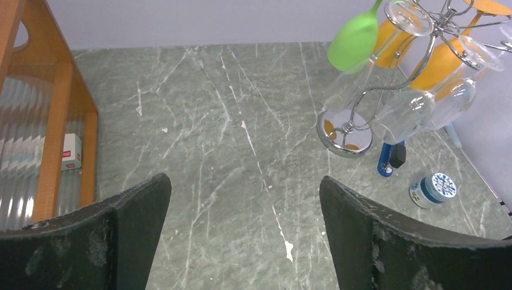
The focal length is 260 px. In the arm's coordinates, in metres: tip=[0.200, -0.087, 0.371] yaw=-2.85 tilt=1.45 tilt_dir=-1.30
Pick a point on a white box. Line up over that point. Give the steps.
White box: at (72, 152)
Spot straight below the gripper: (205, 266)
Gap right in the picture ≈ -0.252 m
Gap up in the picture ≈ 0.162 m
Picture right, in the arm's axes = (cos(yaw), sin(yaw)) = (cos(-2.85), sin(-2.85)) = (-0.958, -0.287)
Picture up, in the arm's axes = (-sin(yaw), cos(yaw)) = (0.287, -0.958)
Move = gap right * picture right + gap up * picture up = -0.252 * (-0.958, -0.287) + 0.162 * (0.287, -0.958) = (0.288, -0.083) m
Goal = tip + move = (0.200, -0.087) + (0.288, -0.083) = (0.488, -0.170) m
Distance to move = sqrt(0.288^2 + (-0.083)^2) = 0.300 m
Already lined up (within 0.02 m)? 0.300 >= 0.02, so no
